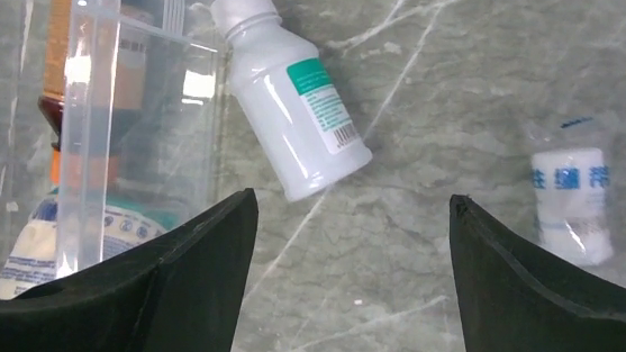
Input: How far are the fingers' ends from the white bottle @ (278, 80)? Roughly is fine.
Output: 88mm.
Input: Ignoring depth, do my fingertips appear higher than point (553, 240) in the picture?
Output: Yes.
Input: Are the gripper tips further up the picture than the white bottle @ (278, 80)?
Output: No.
